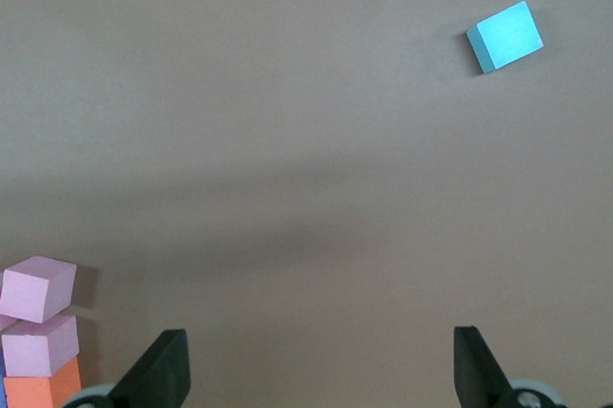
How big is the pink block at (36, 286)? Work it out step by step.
Real size ≈ 9.0 cm
Edges: (31, 320), (42, 256)
Apparent size = √((42 - 31)² + (320 - 256)²) = 65 px
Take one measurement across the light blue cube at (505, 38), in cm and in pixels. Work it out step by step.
Real size ≈ 5.8 cm
Edges: (494, 15), (516, 60)
Apparent size = √((516 - 494)² + (60 - 15)²) = 50 px
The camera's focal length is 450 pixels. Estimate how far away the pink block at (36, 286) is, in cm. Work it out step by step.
Depth = focal length · real size / apparent size = 450 · 9.0 / 65 = 62.3 cm
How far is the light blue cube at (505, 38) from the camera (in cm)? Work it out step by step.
Depth = focal length · real size / apparent size = 450 · 5.8 / 50 = 52.2 cm
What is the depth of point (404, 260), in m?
0.626
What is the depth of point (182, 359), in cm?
14.6
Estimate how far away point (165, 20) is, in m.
0.589
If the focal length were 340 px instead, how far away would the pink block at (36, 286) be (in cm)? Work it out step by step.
Depth = focal length · real size / apparent size = 340 · 9.0 / 65 = 47.1 cm
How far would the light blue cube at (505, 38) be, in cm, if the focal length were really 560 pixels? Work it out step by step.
Depth = focal length · real size / apparent size = 560 · 5.8 / 50 = 65.0 cm
